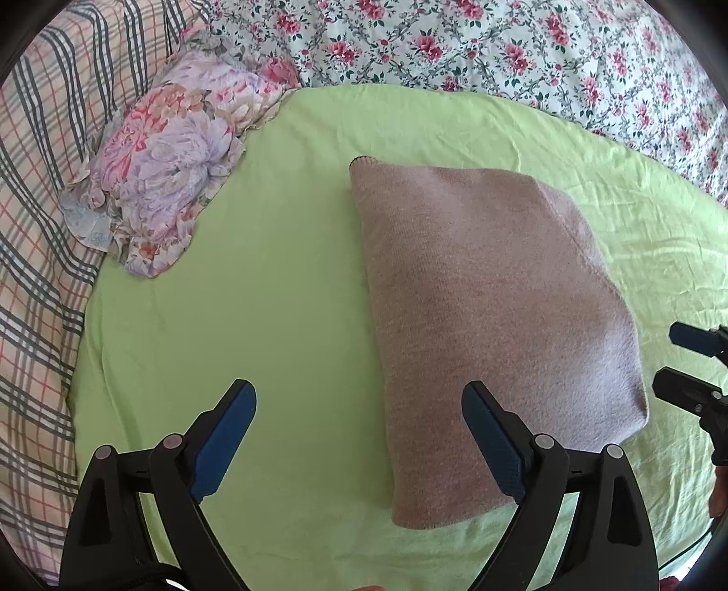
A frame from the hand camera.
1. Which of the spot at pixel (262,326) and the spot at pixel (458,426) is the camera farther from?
spot at pixel (262,326)
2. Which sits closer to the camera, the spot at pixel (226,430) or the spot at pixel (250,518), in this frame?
spot at pixel (226,430)
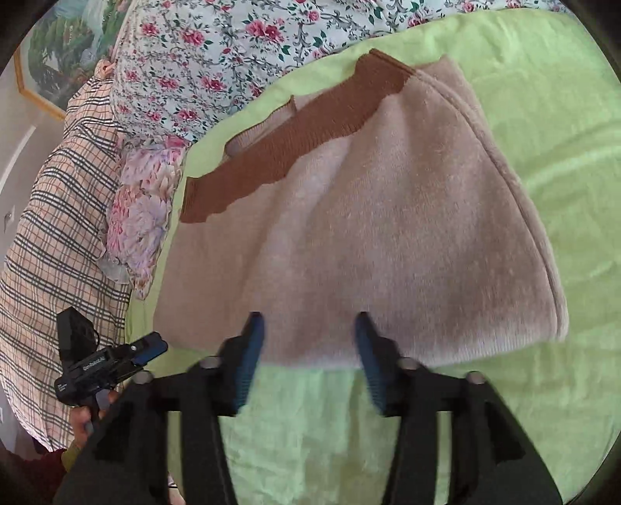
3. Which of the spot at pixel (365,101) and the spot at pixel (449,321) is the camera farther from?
spot at pixel (365,101)
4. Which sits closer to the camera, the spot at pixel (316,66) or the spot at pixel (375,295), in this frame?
spot at pixel (375,295)
